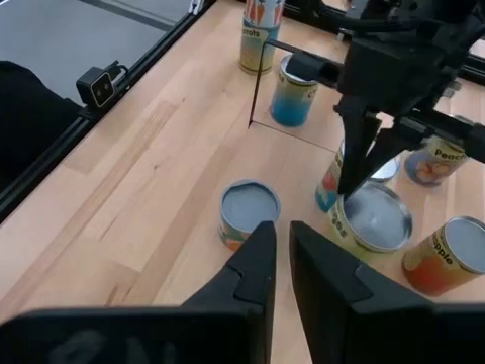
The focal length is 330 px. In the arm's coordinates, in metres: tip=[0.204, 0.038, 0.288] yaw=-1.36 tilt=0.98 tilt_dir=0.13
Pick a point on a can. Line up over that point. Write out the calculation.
Can: at (458, 254)
Where the gripper would land: (227, 359)
Offset right in the image ≈ 0.239 m
Offset up in the image ≈ 0.094 m
Image right, in the arm's axes = (cos(yaw), sin(yaw)) = (cos(-1.36), sin(-1.36)) = (0.209, -0.978)
Image up, in the arm's axes = (-sin(yaw), cos(yaw)) = (0.978, 0.209)
Move = offset right × image right + offset up × image up = 0.239 × (0.209, -0.978) + 0.094 × (0.978, 0.209) = (0.142, -0.214) m
Goal = tip + move = (0.204, 0.038) + (0.142, -0.214) = (0.346, -0.176) m
Distance to move = √(0.142² + (-0.214)²) = 0.257 m
Lined up before the move (within 0.02 m)? 0.257 ≥ 0.02, so no
